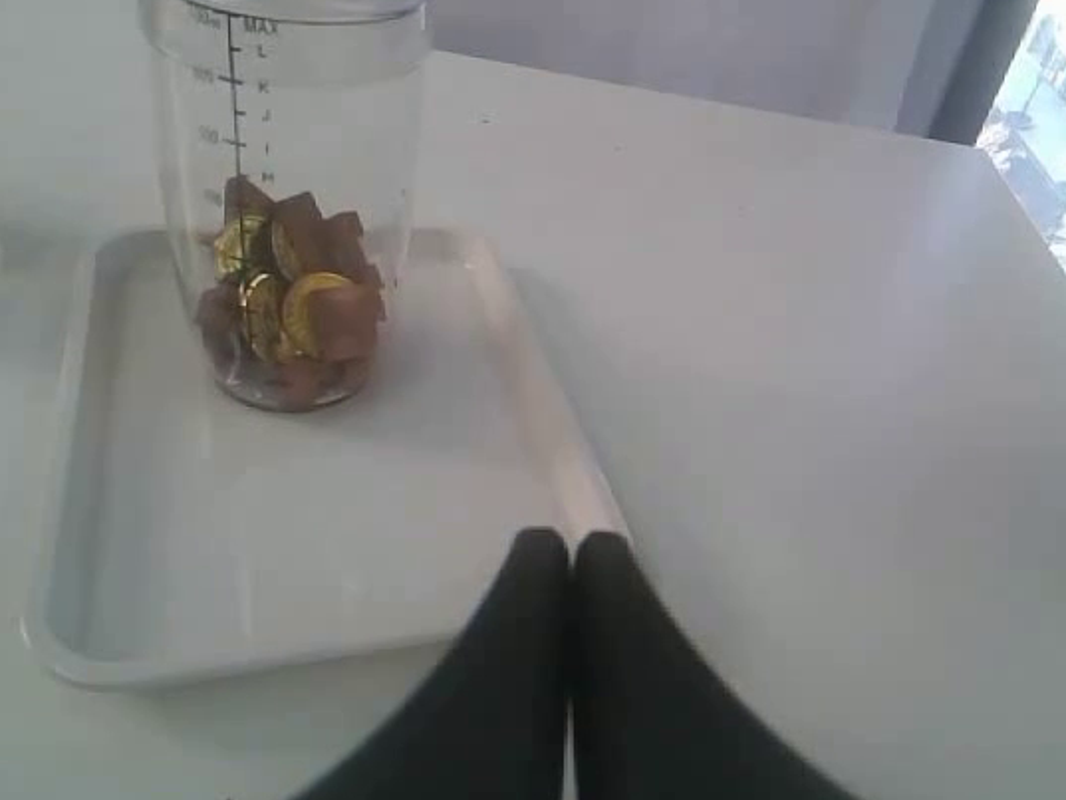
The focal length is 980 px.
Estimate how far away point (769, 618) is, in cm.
34.4
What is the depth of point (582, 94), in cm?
72.8
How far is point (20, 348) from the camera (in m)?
0.39
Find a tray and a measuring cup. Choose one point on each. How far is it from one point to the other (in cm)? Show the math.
Tray: pixel (227, 538), depth ≈ 33.0 cm
Measuring cup: pixel (292, 42), depth ≈ 27.9 cm
Difference across the image ≈ 15.4 cm
Depth difference = 33.0 − 27.9 = 5.1 cm
Distance = √(difference across the image² + depth difference²) = √(15.4² + 5.1²) = 16.2 cm
